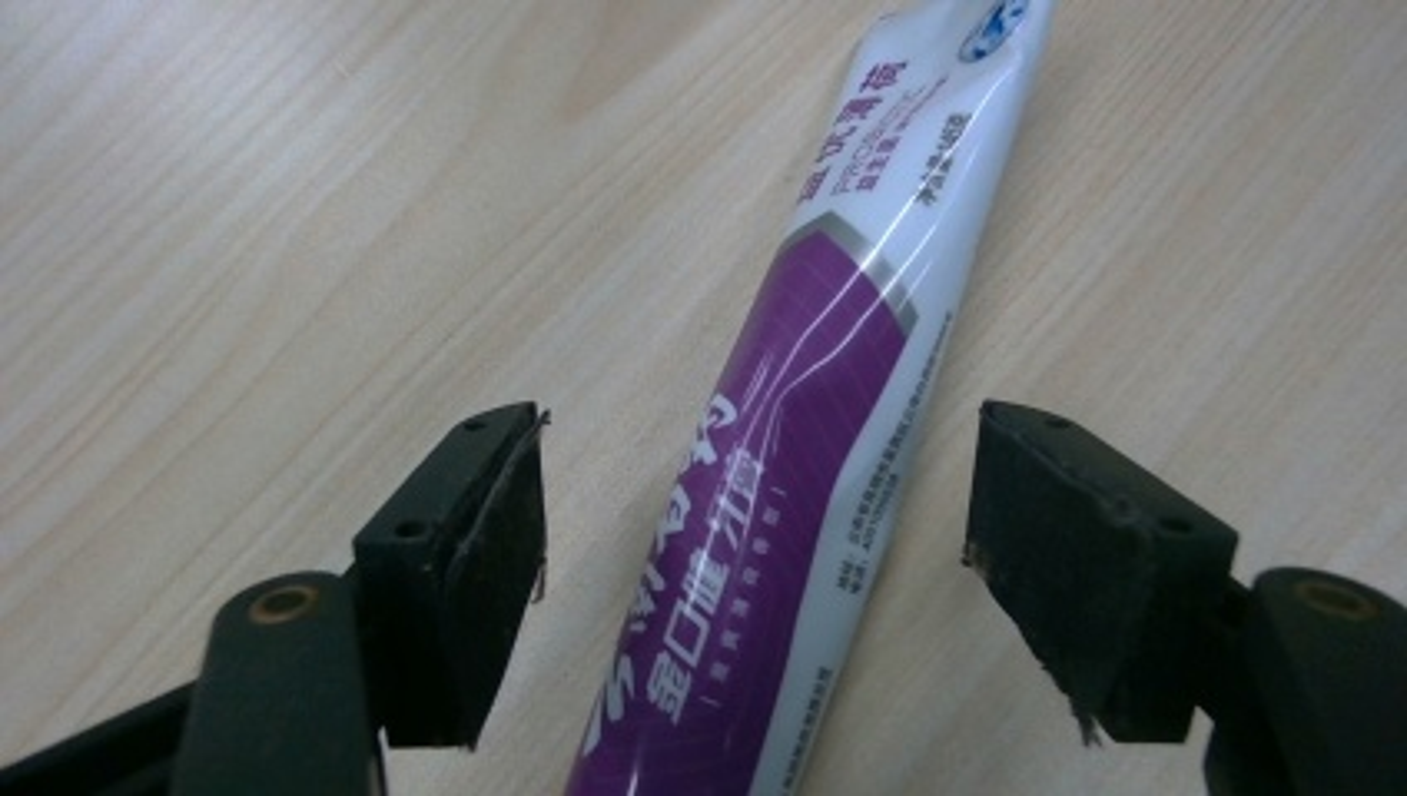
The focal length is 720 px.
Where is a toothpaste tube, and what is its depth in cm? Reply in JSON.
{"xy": [774, 529], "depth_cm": 10.2}
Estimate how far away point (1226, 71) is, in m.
0.14
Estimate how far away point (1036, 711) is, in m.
0.12
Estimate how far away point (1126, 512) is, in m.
0.07
